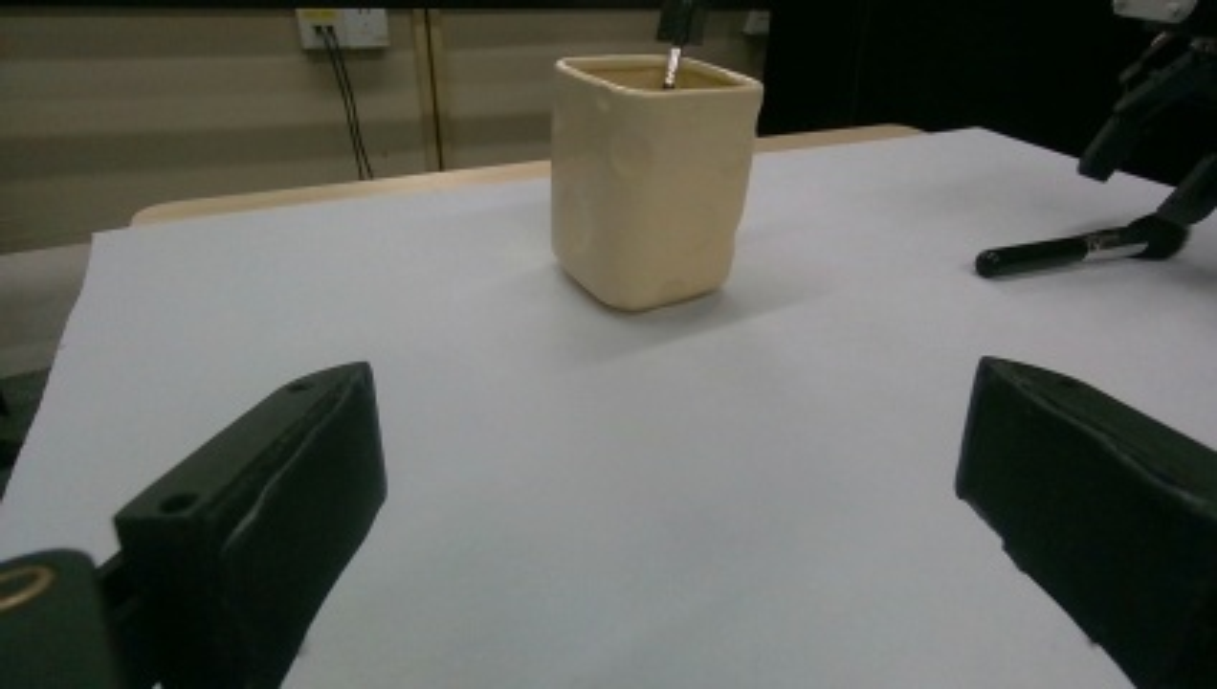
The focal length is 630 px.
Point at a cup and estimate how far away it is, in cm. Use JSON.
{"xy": [652, 179], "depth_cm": 27.4}
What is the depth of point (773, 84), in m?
1.468
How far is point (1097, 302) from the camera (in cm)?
36.1
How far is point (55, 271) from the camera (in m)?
1.143
